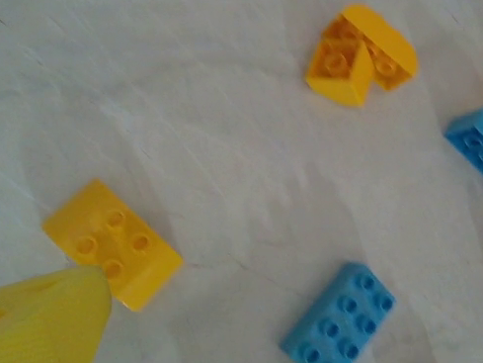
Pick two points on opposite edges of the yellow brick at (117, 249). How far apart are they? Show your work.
Actual span ≈ 6.1 cm
Edges: (67, 202), (160, 289)
Span in pixels = √((160 - 67)² + (289 - 202)²) = 127 px
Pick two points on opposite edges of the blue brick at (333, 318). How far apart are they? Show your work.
Actual span ≈ 3.4 cm
Edges: (314, 303), (365, 343)
Span in pixels = √((365 - 314)² + (343 - 303)²) = 65 px
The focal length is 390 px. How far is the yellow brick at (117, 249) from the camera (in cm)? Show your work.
Distance from the camera = focal length · actual span / span in pixels = 390 · 6.1 / 127 = 18.7 cm
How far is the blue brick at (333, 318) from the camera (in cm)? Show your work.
Distance from the camera = focal length · actual span / span in pixels = 390 · 3.4 / 65 = 20.4 cm
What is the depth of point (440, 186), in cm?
27.8
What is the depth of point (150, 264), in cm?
18.2
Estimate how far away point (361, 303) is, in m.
0.21
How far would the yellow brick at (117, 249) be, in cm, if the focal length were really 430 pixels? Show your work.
Distance from the camera = focal length · actual span / span in pixels = 430 · 6.1 / 127 = 20.7 cm
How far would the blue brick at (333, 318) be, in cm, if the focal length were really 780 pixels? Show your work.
Distance from the camera = focal length · actual span / span in pixels = 780 · 3.4 / 65 = 40.8 cm
